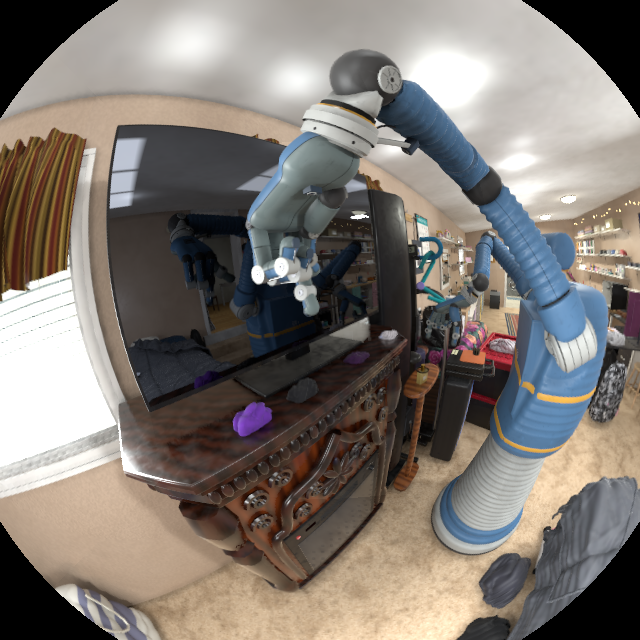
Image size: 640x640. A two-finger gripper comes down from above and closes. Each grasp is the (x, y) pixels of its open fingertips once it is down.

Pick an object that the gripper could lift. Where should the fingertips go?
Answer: [[231, 421], [274, 419]]

